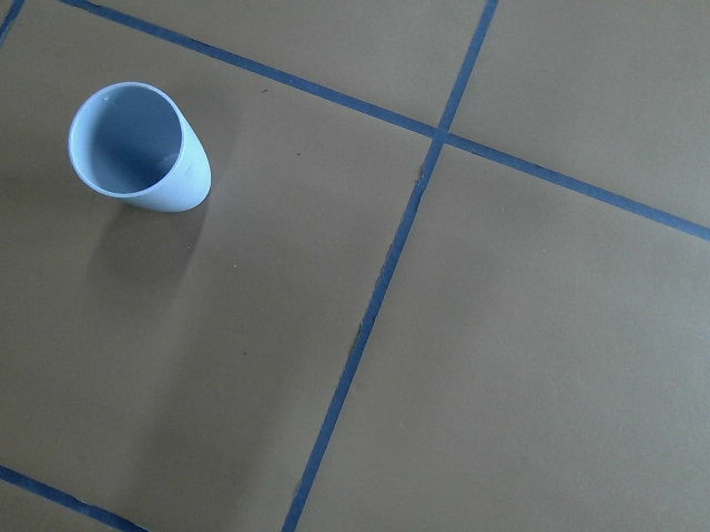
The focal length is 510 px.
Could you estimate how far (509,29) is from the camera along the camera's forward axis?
45.7cm

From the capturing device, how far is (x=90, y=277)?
1.423ft

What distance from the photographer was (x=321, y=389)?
42.4cm

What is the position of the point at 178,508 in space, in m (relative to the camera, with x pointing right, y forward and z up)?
(-0.144, 0.414, -0.197)

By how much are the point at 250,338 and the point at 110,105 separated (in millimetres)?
204

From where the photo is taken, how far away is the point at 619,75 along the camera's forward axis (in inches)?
17.81

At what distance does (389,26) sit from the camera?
45.8 centimetres

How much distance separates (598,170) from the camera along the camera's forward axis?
0.443m

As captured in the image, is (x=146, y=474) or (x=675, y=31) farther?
(x=675, y=31)

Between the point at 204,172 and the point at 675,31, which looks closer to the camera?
the point at 204,172

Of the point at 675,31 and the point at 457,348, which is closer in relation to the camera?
the point at 457,348

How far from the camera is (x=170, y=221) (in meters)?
0.439

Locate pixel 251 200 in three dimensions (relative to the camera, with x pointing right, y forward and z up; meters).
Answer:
(-0.090, 0.441, 0.055)

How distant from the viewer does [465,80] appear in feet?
1.485

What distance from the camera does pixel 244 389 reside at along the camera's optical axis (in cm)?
42.4

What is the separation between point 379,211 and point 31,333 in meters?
0.310

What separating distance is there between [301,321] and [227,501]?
0.510 feet

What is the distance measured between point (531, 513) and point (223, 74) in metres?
0.453

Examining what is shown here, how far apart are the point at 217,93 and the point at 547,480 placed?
0.429 metres

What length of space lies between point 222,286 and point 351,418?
0.154 metres

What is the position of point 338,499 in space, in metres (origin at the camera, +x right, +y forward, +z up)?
(-0.014, 0.414, -0.190)
